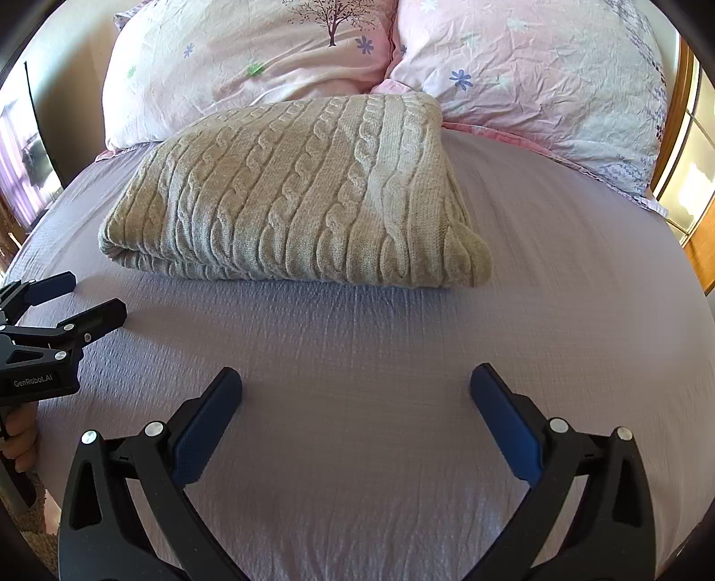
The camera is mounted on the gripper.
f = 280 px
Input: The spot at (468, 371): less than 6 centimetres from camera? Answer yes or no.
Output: no
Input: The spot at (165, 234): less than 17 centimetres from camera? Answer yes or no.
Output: yes
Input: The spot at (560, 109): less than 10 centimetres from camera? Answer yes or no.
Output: no
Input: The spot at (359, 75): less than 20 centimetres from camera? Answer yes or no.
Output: no
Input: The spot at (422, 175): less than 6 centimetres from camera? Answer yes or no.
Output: no
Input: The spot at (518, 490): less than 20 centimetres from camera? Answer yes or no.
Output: yes
